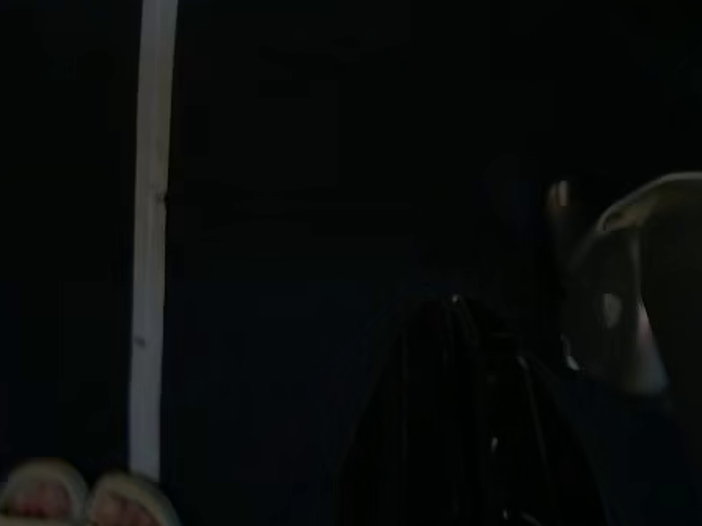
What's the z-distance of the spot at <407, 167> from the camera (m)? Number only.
0.591
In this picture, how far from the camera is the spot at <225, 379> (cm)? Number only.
66.5
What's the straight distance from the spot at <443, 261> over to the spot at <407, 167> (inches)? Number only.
3.8
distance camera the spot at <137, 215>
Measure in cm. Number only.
64.7
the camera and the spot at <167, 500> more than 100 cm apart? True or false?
false
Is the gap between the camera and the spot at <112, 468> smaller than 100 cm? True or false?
true
